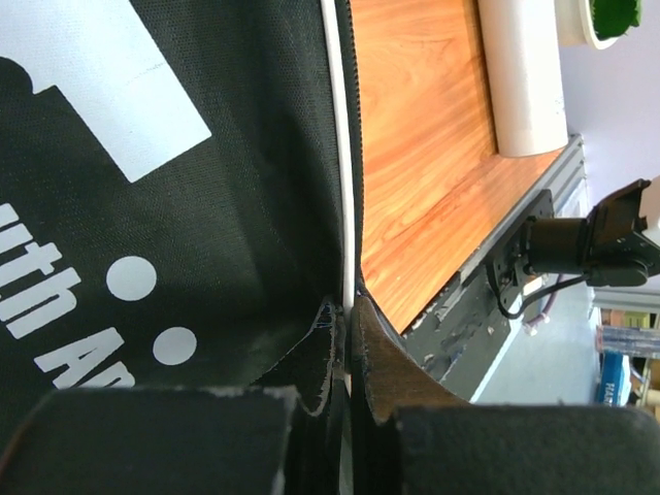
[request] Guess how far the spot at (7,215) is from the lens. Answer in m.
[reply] 0.135 m
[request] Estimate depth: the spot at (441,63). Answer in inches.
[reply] 14.5 in
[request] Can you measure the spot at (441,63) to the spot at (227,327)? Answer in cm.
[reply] 30.5 cm
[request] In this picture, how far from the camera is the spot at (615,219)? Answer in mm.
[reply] 415 mm
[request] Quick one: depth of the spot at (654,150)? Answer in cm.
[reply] 64.6 cm
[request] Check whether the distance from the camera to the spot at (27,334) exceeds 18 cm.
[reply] no
